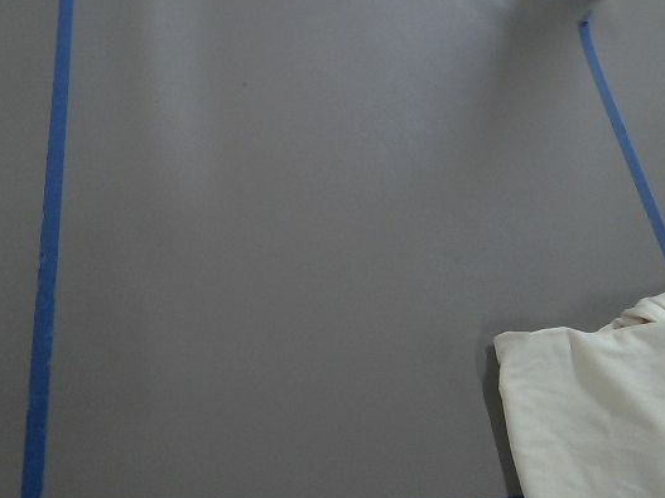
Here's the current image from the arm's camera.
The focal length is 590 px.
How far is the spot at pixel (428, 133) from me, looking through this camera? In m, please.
About 0.412 m
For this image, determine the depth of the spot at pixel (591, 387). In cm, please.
About 34.7 cm
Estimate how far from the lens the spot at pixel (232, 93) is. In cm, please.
About 39.9 cm
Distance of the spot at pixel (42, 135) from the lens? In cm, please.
About 36.3 cm
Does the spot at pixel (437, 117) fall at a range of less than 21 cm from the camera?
Nope
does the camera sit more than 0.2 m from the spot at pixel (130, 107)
Yep
